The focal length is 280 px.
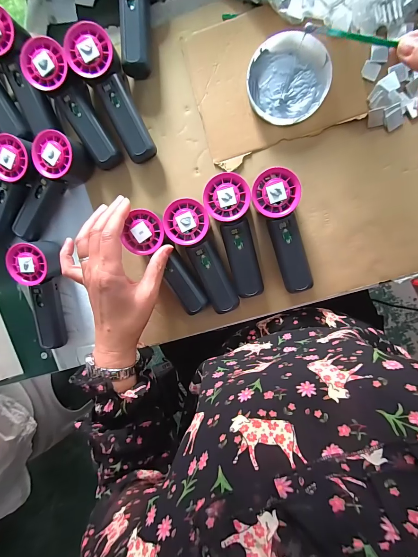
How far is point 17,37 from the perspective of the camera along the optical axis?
0.356 meters

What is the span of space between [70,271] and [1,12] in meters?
0.330

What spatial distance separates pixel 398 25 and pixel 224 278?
1.213 ft

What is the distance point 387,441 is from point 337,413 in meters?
0.031

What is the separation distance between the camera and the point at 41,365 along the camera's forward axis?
0.454m

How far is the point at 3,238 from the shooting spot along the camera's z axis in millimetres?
411

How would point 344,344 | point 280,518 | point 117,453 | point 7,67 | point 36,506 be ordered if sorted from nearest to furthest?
point 280,518
point 344,344
point 117,453
point 7,67
point 36,506

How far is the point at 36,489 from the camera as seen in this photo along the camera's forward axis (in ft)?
4.163

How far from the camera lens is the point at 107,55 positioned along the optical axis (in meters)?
0.339

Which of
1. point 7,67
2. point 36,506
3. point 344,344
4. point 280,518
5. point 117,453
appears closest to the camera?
point 280,518

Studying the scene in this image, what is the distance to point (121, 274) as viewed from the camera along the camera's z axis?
0.307 m

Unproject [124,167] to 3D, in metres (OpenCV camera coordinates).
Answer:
(-0.121, -0.158, 0.400)

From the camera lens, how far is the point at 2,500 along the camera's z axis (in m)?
0.650

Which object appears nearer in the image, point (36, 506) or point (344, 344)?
point (344, 344)

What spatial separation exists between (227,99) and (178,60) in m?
0.082

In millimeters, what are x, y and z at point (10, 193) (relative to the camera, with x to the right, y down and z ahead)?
(-277, -118, 391)

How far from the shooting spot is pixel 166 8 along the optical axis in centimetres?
37.6

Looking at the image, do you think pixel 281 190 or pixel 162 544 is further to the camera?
pixel 281 190

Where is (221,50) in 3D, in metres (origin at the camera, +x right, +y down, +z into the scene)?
(0.016, -0.298, 0.368)

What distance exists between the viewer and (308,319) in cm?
39.3

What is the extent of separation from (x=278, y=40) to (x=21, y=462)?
100.5 centimetres

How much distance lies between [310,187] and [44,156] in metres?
0.349
